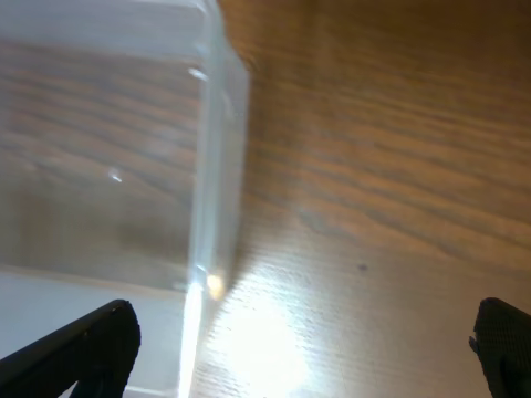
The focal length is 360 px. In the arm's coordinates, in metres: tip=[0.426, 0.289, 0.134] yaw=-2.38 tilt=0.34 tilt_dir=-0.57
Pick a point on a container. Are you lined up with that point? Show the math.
Container: pixel (100, 83)
Where the gripper would land: (318, 229)
Error right in the picture ≈ -0.148 m
Error up in the picture ≈ 0.095 m
Picture right, in the arm's axes = (cos(yaw), sin(yaw)) = (cos(-2.38), sin(-2.38)) = (-0.724, -0.690)
Picture up, in the arm's axes = (-sin(yaw), cos(yaw)) = (0.690, -0.724)
Move = error right * picture right + error up * picture up = -0.148 * (-0.724, -0.690) + 0.095 * (0.690, -0.724) = (0.173, 0.033) m
Goal = tip + move = (0.426, 0.289) + (0.173, 0.033) = (0.599, 0.322) m
Distance to move = sqrt(0.173^2 + 0.033^2) = 0.176 m
Lined up (within 0.02 m)? 0.176 >= 0.02, so no
